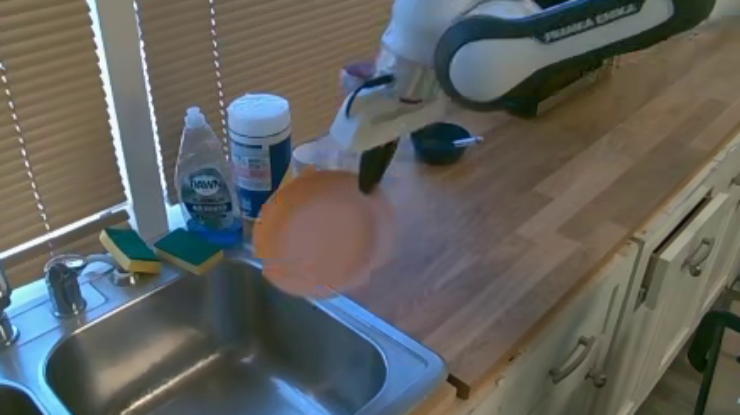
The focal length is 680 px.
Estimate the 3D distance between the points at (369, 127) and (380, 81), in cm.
5.7
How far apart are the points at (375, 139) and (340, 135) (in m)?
0.053
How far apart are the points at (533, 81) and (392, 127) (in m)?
0.226
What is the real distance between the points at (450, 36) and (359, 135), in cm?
17.5
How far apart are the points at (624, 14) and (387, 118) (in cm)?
30.2
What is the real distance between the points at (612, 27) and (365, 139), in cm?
30.7
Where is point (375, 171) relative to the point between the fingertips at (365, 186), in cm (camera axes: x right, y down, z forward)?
1.1, -2.1, -3.4
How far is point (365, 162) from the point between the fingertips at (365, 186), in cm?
4.7
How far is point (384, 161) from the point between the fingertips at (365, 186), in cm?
5.3
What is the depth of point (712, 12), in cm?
62.2
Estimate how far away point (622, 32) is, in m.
0.632
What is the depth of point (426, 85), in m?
0.813
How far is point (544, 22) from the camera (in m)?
0.649
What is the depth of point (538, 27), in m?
0.651
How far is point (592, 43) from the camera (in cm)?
64.3
